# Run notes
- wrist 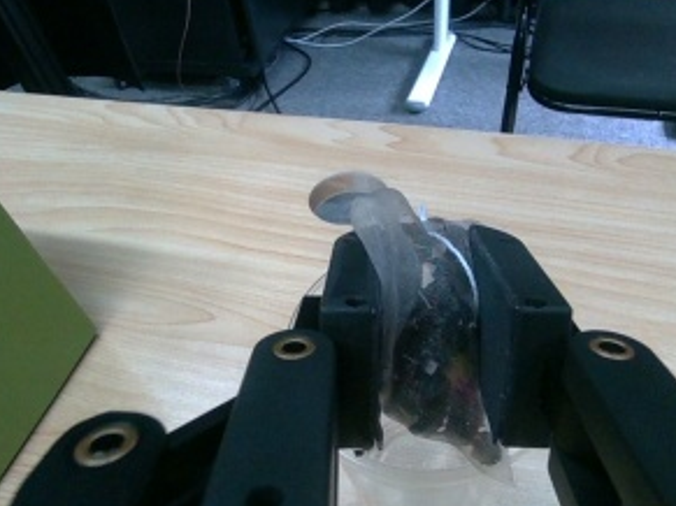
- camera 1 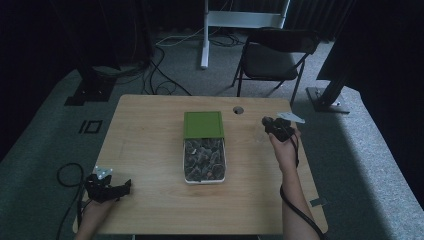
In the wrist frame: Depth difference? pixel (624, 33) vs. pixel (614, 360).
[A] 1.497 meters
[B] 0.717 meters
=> B
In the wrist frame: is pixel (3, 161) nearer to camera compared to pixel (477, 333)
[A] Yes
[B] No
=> B
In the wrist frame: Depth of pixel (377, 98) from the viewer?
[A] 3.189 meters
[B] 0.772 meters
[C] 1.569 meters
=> C
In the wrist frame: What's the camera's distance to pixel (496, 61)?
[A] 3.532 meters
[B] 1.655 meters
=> B
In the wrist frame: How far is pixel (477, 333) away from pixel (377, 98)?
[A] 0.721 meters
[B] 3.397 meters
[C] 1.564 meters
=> C
